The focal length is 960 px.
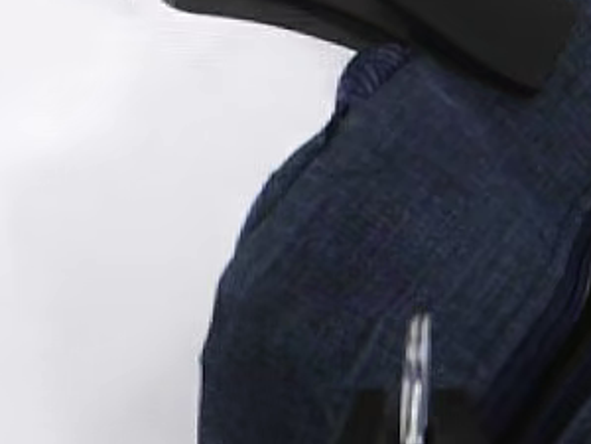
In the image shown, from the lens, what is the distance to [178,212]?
15.67 inches

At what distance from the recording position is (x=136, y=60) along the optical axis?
0.452 m

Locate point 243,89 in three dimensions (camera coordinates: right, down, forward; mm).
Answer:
(-23, -59, 442)

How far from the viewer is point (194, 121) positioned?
429mm

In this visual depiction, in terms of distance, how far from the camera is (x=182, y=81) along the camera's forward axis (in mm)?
444

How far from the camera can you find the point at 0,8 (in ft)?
1.553

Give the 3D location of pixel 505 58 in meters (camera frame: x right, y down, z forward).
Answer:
(0.043, -0.034, 0.197)

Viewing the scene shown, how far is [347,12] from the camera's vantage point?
0.211m

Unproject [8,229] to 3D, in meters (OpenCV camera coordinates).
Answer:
(-0.110, 0.003, 0.393)

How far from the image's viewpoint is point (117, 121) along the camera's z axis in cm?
42.9

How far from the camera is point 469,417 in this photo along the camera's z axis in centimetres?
10.6

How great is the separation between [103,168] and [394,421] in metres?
0.323

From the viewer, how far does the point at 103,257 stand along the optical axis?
38.5 cm
